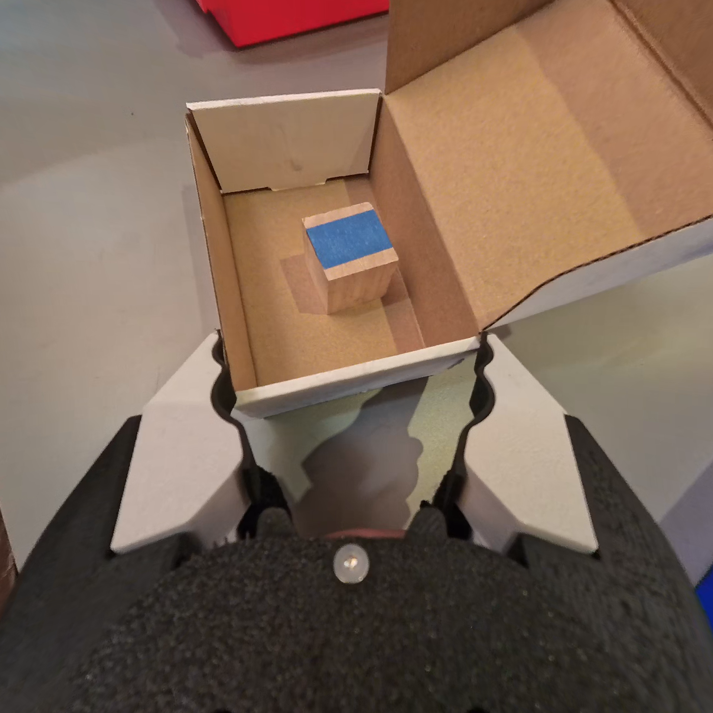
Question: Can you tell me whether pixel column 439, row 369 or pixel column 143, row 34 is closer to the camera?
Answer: pixel column 439, row 369

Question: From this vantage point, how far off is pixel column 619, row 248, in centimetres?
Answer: 11.6cm

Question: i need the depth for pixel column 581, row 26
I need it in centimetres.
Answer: 13.7cm

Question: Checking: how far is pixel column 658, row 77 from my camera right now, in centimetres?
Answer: 12.2cm

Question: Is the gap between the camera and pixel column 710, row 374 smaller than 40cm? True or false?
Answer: true

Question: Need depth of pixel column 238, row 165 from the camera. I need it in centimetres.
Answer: 18.1cm

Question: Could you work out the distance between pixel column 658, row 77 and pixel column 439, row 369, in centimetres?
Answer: 14.9cm

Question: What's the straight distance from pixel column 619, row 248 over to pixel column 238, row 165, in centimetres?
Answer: 19.9cm

